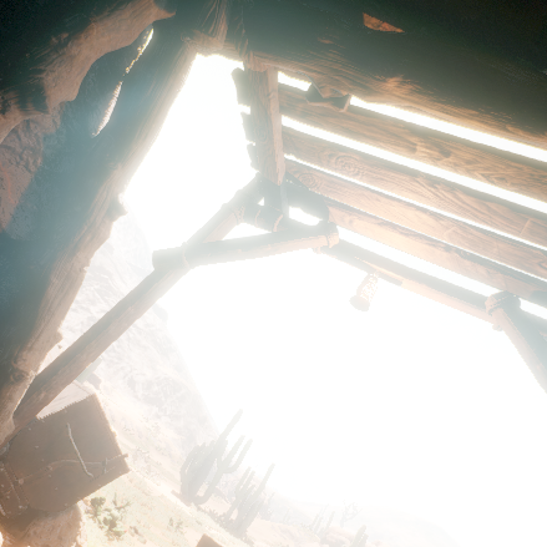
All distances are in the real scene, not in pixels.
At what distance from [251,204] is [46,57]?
9.95ft

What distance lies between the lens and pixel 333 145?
4126 millimetres

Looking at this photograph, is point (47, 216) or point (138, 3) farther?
point (47, 216)

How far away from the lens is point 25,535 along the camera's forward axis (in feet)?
13.2

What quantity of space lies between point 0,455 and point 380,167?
15.9 ft

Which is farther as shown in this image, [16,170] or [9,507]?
[9,507]

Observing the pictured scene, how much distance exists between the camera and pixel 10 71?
2.42 meters

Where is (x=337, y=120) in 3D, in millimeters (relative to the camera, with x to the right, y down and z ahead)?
(615, -1438, 3841)

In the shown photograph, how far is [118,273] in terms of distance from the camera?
218 ft

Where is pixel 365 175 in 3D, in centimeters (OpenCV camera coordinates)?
(96, -100, 413)

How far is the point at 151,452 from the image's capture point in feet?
105

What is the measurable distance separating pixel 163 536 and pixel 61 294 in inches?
380

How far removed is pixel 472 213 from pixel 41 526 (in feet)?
17.6

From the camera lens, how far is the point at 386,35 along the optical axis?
8.70ft

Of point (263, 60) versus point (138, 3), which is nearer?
point (138, 3)

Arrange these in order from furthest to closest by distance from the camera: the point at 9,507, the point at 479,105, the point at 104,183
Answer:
the point at 9,507 > the point at 104,183 > the point at 479,105

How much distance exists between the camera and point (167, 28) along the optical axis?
3.31m

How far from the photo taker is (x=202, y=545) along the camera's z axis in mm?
4293

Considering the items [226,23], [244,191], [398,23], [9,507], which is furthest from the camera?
[244,191]

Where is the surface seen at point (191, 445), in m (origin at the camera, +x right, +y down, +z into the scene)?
(-10.22, 21.78, 49.69)

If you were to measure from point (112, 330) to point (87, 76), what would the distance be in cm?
247

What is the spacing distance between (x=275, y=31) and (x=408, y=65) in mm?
1011

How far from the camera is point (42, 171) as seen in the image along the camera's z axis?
10.1ft
